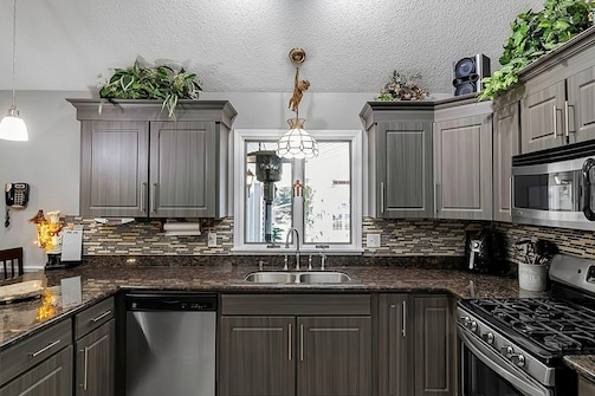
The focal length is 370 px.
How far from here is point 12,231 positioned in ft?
10.6

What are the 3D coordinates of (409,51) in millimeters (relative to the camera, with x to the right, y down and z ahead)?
(878, -1143, 2905)

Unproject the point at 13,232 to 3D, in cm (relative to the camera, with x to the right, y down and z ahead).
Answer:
(-244, 30, 322)

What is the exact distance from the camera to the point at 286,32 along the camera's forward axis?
9.18 feet

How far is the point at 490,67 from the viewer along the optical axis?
9.25 feet

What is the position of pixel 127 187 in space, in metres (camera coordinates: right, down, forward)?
(-1.31, -0.08, 2.88)

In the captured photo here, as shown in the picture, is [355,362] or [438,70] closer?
[355,362]

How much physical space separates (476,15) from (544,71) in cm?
91

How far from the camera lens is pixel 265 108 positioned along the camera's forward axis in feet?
10.7

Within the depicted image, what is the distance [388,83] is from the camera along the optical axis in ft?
10.2

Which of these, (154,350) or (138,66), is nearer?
(154,350)

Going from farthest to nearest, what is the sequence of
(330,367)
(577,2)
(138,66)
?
(138,66)
(330,367)
(577,2)

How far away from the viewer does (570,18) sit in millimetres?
1963

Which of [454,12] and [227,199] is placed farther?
[227,199]

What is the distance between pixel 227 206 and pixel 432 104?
1.85m

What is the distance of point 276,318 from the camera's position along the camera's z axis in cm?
246

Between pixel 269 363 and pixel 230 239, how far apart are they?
1142 mm

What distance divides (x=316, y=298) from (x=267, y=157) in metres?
1.22

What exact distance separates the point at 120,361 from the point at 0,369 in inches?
43.3

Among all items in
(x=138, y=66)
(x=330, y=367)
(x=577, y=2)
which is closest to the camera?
(x=577, y=2)

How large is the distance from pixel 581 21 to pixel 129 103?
116 inches

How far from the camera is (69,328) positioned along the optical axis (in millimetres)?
1920

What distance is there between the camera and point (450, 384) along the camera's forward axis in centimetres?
245
